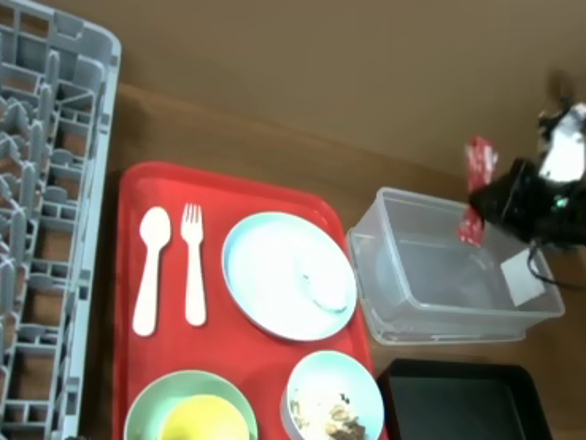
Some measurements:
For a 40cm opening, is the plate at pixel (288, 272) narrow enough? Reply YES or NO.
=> YES
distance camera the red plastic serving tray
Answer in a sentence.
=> The red plastic serving tray sits about 56.6cm away.
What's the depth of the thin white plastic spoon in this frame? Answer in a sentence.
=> The camera is 58.2cm from the thin white plastic spoon.
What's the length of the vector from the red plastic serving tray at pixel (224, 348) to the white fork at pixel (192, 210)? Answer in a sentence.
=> That's roughly 17.9cm.
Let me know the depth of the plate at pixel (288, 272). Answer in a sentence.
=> I'd say 66.3cm.
